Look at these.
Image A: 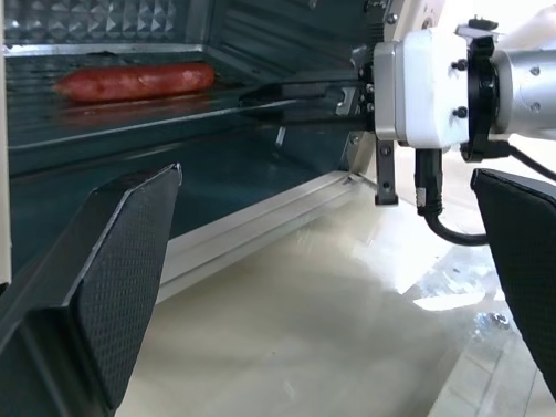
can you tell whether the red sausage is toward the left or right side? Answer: Left.
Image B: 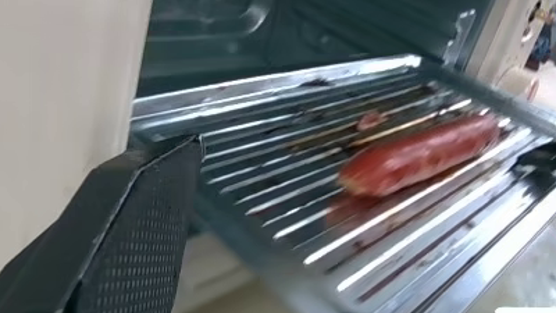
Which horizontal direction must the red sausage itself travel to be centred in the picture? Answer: Left.
